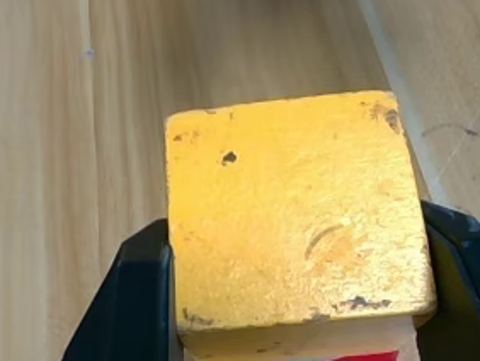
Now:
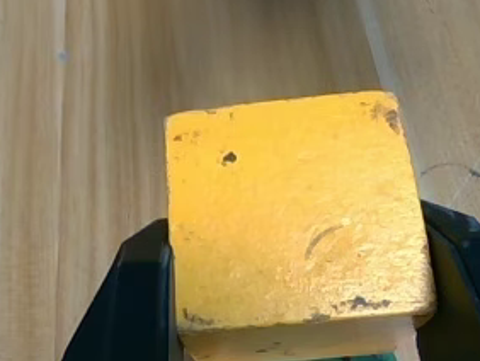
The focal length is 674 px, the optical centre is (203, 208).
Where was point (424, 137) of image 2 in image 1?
[423, 104]
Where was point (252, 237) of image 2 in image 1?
moved
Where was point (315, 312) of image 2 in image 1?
moved
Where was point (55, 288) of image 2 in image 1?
[98, 255]
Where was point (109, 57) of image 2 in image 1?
[132, 52]
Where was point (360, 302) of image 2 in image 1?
moved
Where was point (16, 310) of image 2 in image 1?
[64, 276]
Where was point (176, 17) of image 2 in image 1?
[190, 14]
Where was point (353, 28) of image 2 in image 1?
[352, 13]
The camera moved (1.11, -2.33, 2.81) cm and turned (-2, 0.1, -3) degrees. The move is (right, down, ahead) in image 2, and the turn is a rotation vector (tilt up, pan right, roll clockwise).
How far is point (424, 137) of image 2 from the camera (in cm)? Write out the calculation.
Same point in image 1: (423, 104)
Lens distortion: small
With the camera's turn undone = (423, 104) rotated by (2, -0.1, 3) degrees = (429, 92)
Disparity in y = 92 - 137 = -45 px
Pixels from centre = 92 - 208 = -116 px
Depth = (focal length * move down - pixels from centre * move ahead) / disparity = (674 * (-2.33) - (-116) * 2.81) / (-45) = (-1570.42 - (-325.96)) / (-45) = -1244.46 / (-45) = 27.7 cm
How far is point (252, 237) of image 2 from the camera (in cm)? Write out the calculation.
Same point in image 1: it moved, so can't triangulate
Estimated depth: about 10.7 cm
